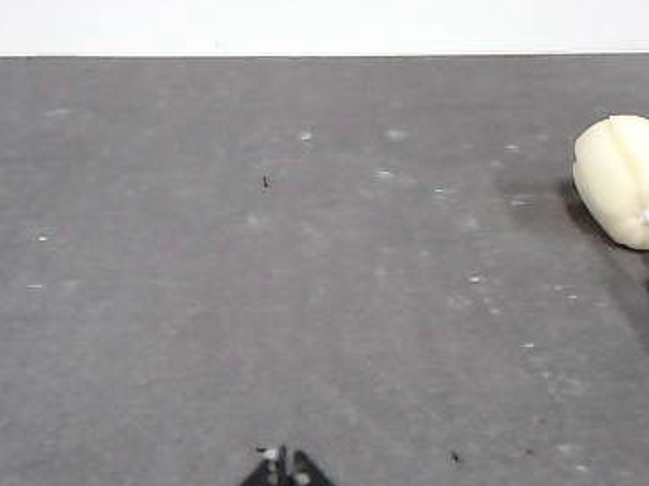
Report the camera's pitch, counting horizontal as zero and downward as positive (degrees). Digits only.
29

